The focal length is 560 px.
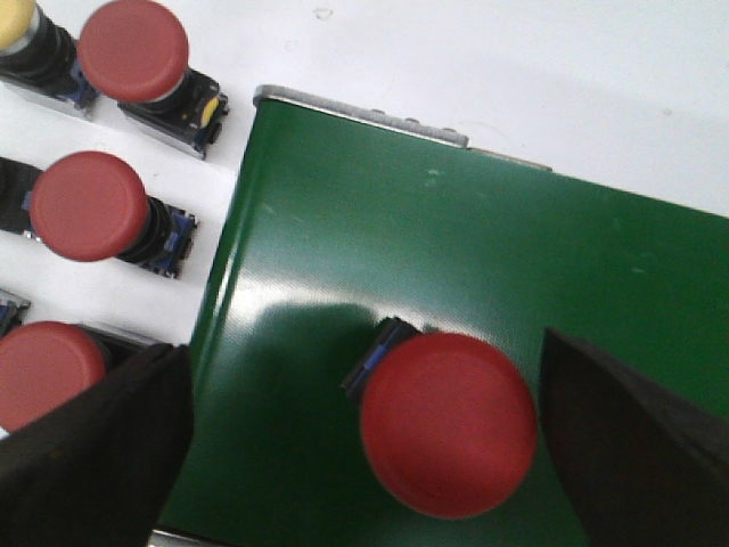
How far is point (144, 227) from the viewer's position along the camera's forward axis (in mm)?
212

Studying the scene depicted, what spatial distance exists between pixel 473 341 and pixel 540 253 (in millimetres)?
94

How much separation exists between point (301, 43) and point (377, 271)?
0.470ft

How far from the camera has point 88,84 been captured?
25.3cm

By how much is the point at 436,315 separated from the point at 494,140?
120 mm

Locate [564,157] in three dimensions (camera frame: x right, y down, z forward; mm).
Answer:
(99, -45, 281)

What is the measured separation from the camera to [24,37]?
21.0 centimetres

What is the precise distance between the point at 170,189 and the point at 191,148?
2.7 centimetres

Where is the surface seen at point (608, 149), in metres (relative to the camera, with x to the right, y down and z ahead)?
(0.122, -0.049, 0.283)

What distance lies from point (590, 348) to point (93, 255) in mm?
160

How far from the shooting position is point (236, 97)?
27.5 centimetres

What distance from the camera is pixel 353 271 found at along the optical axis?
19.8 centimetres

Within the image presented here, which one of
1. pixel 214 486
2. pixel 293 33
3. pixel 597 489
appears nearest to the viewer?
pixel 597 489

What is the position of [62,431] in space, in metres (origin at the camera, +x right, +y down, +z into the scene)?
(-0.040, 0.024, 0.074)

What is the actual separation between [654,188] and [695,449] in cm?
24.0

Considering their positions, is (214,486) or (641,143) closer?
(214,486)

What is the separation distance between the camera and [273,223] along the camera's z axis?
0.652 feet

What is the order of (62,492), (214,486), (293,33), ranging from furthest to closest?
1. (293,33)
2. (214,486)
3. (62,492)

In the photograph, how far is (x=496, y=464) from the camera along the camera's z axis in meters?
0.110

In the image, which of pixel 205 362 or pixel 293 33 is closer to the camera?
pixel 205 362

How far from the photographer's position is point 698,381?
19.9 cm

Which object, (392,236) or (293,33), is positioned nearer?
(392,236)

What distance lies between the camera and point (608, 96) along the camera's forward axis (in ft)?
0.941
